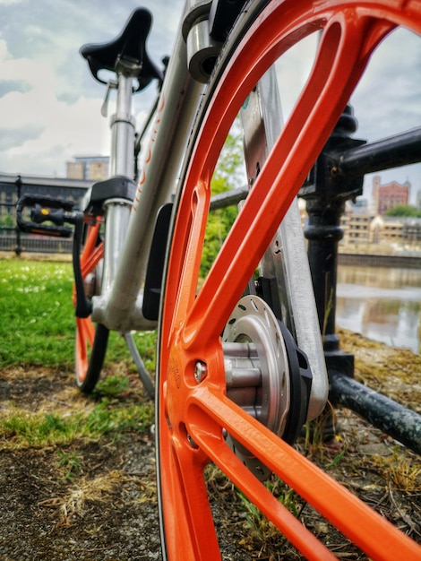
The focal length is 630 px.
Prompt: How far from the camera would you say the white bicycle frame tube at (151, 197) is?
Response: 0.969 m

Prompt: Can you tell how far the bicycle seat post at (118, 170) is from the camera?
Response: 1.202 m

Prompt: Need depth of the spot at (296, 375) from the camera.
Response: 0.606 m

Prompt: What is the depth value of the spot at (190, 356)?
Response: 0.681 m

